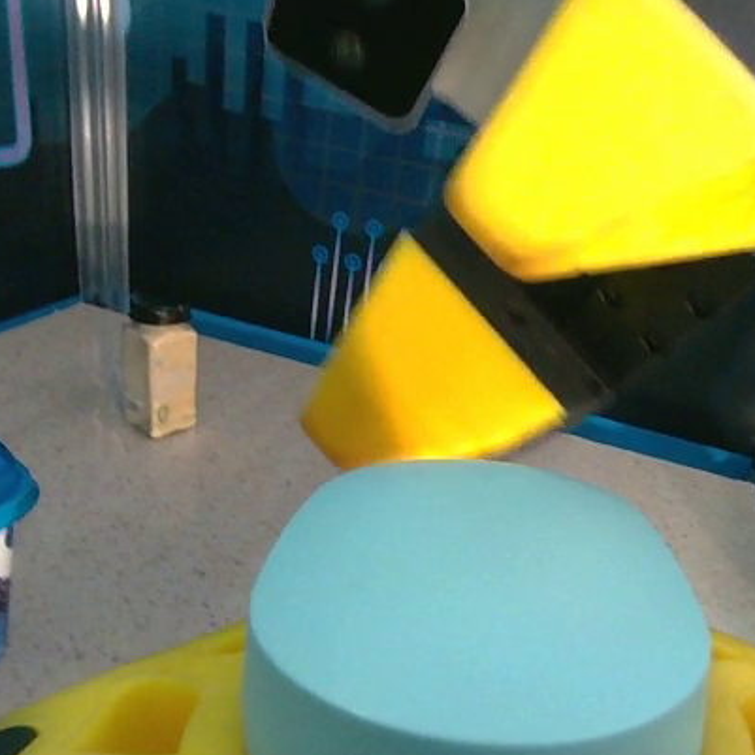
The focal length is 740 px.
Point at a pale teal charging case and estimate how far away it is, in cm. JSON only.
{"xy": [481, 641], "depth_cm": 5.2}
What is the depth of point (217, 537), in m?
0.468
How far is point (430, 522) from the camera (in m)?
0.066
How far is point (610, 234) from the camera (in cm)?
8.7
